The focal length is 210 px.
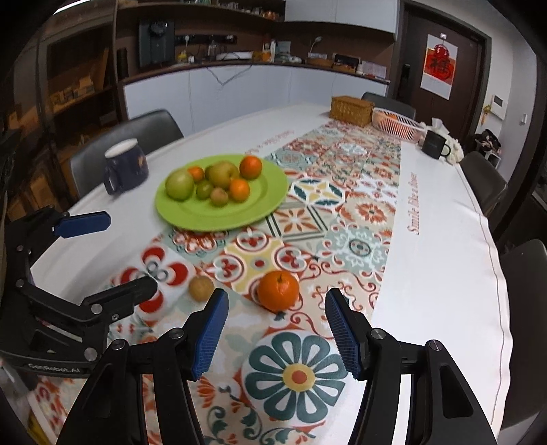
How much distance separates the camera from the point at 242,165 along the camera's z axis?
343 millimetres

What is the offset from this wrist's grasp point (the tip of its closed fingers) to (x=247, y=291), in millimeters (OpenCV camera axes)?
(-33, 23, 89)

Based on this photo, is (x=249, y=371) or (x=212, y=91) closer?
(x=249, y=371)

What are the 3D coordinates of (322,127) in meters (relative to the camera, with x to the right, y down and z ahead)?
(0.159, -0.375, 0.651)

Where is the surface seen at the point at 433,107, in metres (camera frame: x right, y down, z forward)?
(1.592, -1.295, 1.390)

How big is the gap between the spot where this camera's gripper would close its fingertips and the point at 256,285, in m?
0.099

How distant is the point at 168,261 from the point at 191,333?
7.39 inches

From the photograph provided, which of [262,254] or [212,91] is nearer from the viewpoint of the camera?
[262,254]

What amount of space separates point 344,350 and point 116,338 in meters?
0.227

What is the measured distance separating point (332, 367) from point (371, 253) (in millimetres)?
159

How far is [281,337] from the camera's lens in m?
0.184

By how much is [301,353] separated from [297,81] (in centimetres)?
212.6

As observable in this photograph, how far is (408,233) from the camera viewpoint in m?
0.297

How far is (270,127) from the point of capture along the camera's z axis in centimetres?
61.5

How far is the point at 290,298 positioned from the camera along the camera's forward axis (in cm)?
18.8

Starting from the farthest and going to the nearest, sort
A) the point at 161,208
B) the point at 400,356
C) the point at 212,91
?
the point at 212,91 > the point at 161,208 > the point at 400,356

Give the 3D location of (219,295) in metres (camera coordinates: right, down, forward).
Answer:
(-0.032, 0.033, 0.112)

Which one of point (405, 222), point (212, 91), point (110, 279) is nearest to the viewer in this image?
point (110, 279)

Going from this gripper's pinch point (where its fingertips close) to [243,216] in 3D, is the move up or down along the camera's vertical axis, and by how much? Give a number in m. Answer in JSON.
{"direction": "up", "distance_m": 0.063}

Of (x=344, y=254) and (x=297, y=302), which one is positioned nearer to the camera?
(x=297, y=302)

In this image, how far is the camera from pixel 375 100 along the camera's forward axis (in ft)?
3.283

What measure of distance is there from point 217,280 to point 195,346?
0.157 metres

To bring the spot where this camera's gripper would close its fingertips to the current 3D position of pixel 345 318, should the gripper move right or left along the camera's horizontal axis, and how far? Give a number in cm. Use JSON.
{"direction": "right", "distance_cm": 3.1}

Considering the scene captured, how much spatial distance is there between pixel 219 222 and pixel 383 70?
2.112 meters

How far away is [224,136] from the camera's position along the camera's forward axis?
0.543m

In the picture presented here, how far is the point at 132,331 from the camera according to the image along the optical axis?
170 mm

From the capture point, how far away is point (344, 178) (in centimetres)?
39.9
